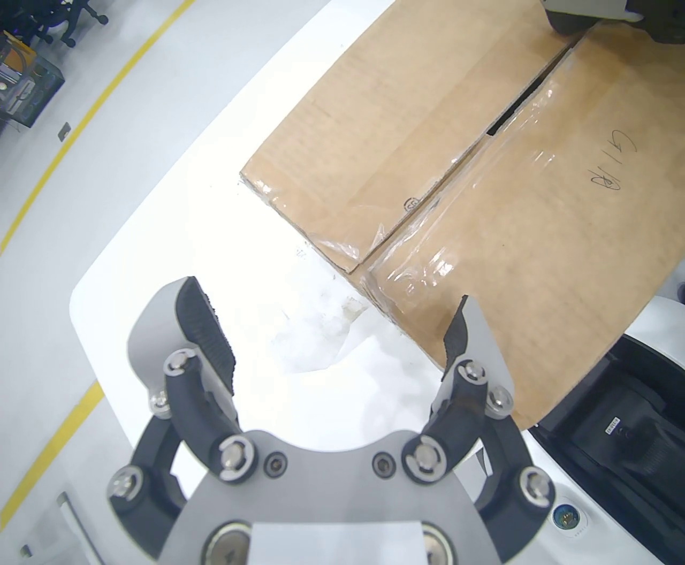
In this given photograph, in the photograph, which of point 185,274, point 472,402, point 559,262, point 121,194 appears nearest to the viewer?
point 472,402

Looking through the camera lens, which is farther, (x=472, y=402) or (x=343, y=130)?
(x=343, y=130)

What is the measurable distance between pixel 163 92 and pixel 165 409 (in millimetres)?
1861

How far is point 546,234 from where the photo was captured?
132 millimetres

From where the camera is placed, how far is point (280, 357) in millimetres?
334

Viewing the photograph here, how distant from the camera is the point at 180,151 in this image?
4.000ft

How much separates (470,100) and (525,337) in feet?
0.474

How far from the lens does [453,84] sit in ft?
0.510

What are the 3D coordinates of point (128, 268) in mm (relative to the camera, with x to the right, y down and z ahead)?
(-346, -27, 418)

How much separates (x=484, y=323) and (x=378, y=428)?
0.787 ft

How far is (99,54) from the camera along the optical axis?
154.0cm

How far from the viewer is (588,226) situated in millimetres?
127

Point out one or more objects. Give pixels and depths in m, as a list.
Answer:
- box (481, 161): 0.145 m

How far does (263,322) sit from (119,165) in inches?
63.65

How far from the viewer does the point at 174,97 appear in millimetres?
1284

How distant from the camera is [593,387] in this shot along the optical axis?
1.792 feet

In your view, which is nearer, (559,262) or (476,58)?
(559,262)

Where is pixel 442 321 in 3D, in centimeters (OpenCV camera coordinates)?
(6.0, 2.0, 13.9)
